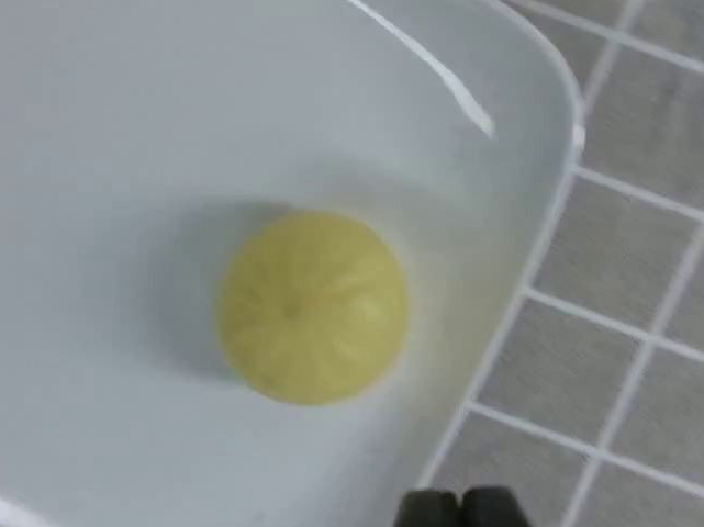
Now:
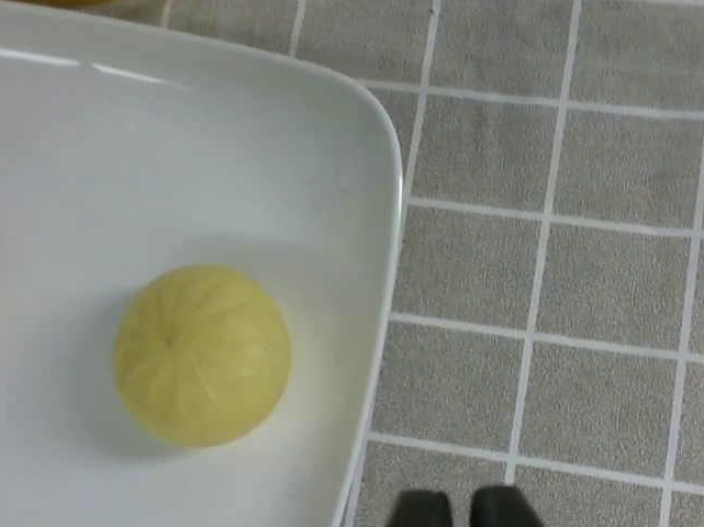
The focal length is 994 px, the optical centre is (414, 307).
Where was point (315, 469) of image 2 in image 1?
[412, 425]
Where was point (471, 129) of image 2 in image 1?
[659, 97]
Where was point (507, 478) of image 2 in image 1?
[589, 470]
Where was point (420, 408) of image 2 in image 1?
[517, 386]
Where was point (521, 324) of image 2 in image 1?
[645, 324]
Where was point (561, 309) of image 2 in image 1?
[695, 318]
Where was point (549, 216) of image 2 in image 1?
out of view
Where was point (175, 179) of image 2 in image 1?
[307, 78]
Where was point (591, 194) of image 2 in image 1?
out of view
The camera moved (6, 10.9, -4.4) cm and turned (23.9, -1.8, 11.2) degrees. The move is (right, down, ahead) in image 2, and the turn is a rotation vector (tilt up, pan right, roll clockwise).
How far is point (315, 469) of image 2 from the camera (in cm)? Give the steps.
Same point in image 1: (412, 425)
Lens distortion: small
Corrected for the turn = (412, 425) rotated by (-23.9, 1.8, -11.2) degrees = (517, 888)
Parallax in y = 888 − 469 = 419 px
Pixels from centre = 888 − 307 = 581 px
Depth = (focal length × move down − pixels from centre × move ahead) ÷ parallax = (994 × 10.9 − 581 × (-4.4)) ÷ 419 = (10834.6 − (-2556.4)) ÷ 419 = 13391 ÷ 419 = 32.0 cm
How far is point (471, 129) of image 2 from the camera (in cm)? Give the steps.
Same point in image 1: (659, 97)
Lens distortion: small
Corrected for the turn = (659, 97) rotated by (-23.9, 1.8, -11.2) degrees = (685, 468)
Parallax in y = 468 − 129 = 339 px
Pixels from centre = 468 − 307 = 161 px
Depth = (focal length × move down − pixels from centre × move ahead) ÷ parallax = (994 × 10.9 − 161 × (-4.4)) ÷ 339 = (10834.6 − (-708.4)) ÷ 339 = 11543 ÷ 339 = 34.1 cm
